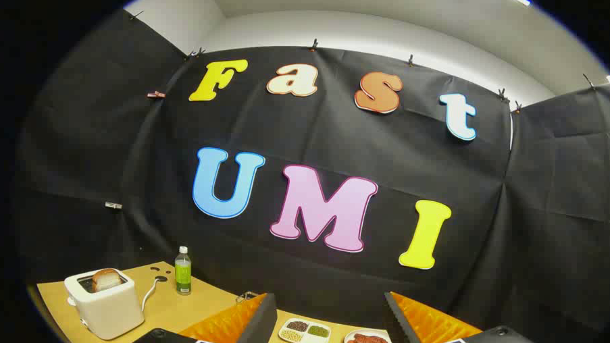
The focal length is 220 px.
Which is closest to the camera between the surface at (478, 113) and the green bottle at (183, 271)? The green bottle at (183, 271).
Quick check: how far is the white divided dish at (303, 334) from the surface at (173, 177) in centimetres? ~94.2 centimetres.
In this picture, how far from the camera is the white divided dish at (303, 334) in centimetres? ~48.7 centimetres.
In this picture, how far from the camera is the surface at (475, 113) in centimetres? ~77.2 centimetres.
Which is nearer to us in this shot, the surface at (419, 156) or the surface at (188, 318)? The surface at (188, 318).
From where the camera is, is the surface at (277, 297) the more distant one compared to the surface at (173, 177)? No.
